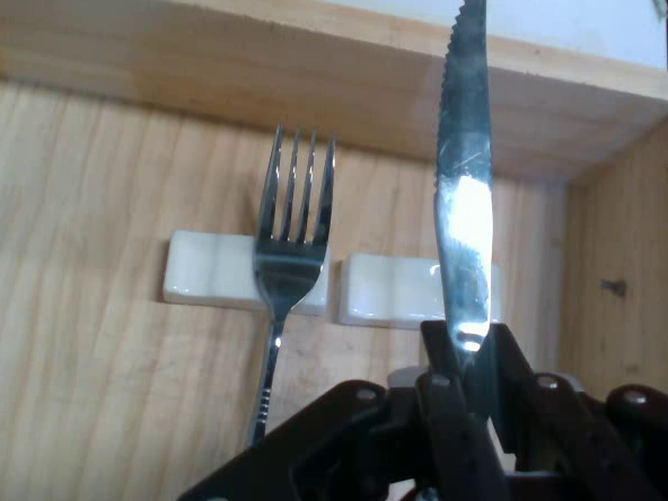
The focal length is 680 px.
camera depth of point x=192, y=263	31.7 cm
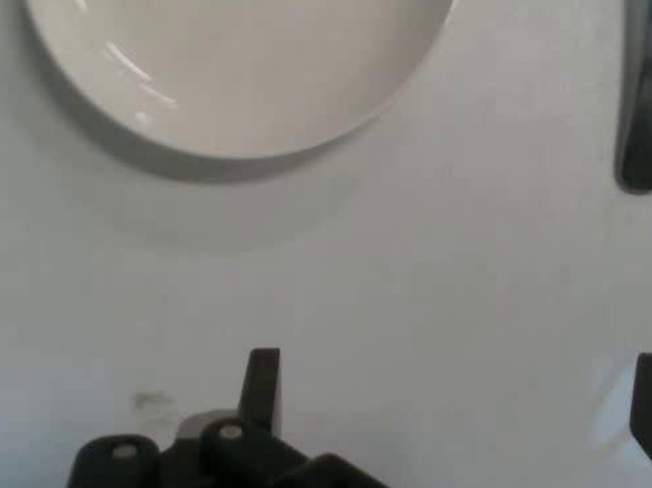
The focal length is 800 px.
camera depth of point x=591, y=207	33.7 cm
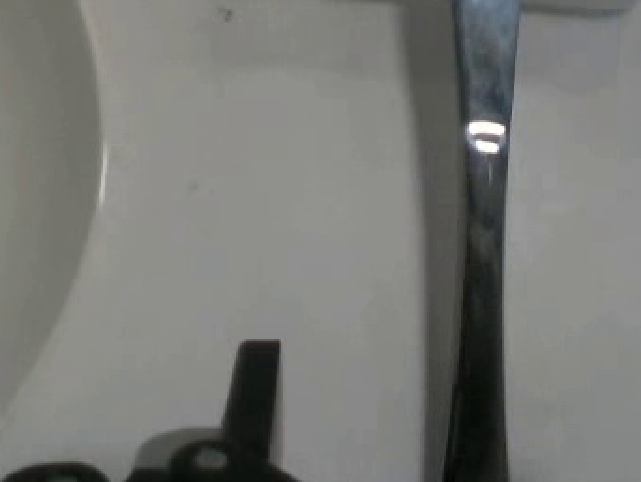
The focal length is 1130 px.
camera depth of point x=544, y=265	25.8 cm
